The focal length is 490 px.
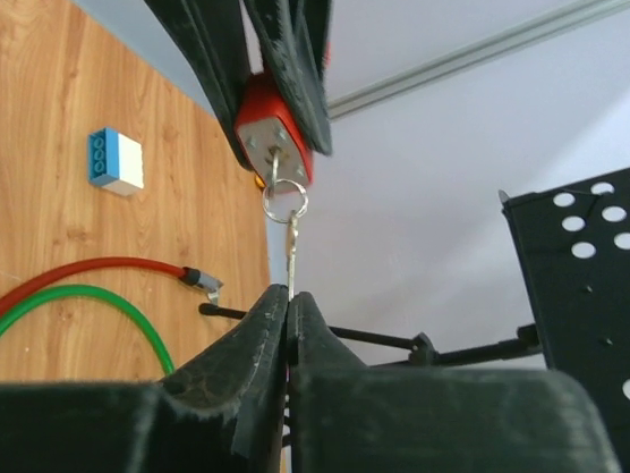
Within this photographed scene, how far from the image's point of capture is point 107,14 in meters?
0.691

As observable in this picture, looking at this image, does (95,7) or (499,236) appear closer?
(95,7)

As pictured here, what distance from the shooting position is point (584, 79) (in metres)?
0.794

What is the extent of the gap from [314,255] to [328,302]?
0.311 feet

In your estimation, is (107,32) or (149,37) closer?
(107,32)

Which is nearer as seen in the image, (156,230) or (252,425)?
(252,425)

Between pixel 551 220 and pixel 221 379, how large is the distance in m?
0.585

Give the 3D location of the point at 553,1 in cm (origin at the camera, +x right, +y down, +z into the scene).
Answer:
(39.5, -38.9, 80.7)

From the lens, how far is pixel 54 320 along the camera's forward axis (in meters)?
0.477

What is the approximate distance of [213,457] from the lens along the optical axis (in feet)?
0.167

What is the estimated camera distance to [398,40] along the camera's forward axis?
0.843 m

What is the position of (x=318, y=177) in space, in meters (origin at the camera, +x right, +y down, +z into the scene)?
(0.008, -0.116, 0.960)

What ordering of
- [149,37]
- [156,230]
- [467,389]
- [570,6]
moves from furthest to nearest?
[570,6]
[149,37]
[156,230]
[467,389]

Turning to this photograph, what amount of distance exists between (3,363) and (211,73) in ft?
1.297

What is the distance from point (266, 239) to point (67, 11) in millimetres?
491

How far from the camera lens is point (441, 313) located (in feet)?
2.550

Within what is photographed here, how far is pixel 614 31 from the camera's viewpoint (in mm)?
797

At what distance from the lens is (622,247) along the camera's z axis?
519 mm

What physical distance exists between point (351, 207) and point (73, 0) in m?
0.543

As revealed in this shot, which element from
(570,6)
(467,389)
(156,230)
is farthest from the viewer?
(570,6)

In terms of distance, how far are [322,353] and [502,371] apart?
2.27 inches

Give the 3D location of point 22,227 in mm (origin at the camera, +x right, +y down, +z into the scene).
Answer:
(-289, -9, 472)

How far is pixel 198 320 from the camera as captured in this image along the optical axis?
68.3 centimetres
